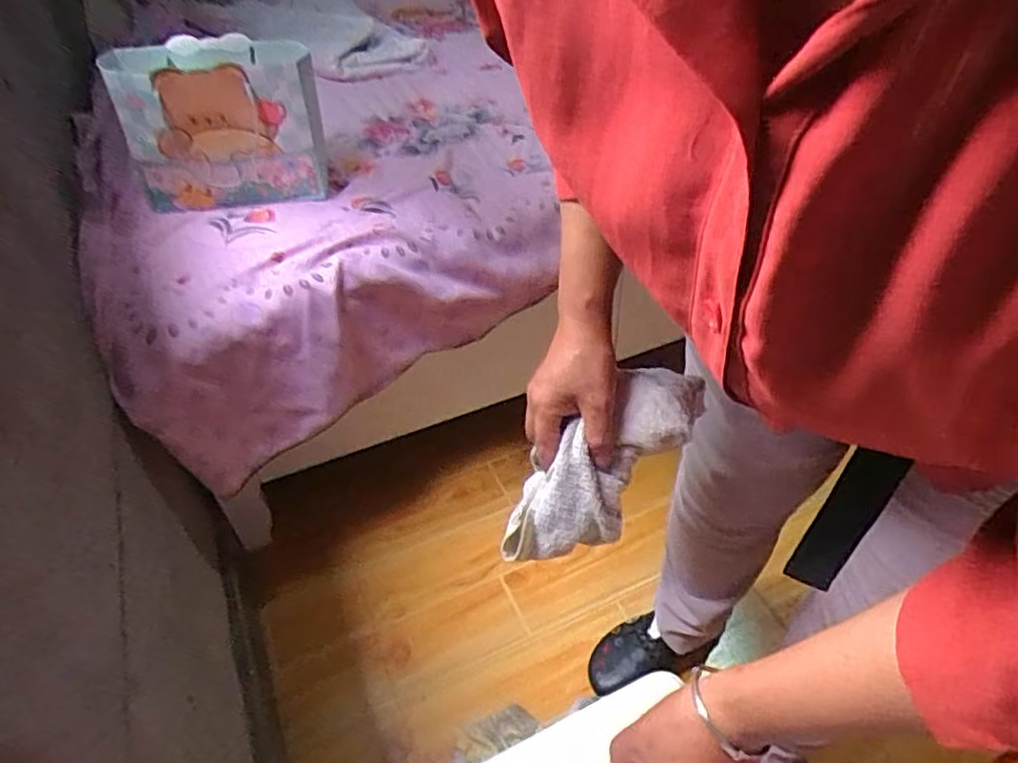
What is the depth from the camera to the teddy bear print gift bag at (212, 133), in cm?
87.5
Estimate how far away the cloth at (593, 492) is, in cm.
53.0
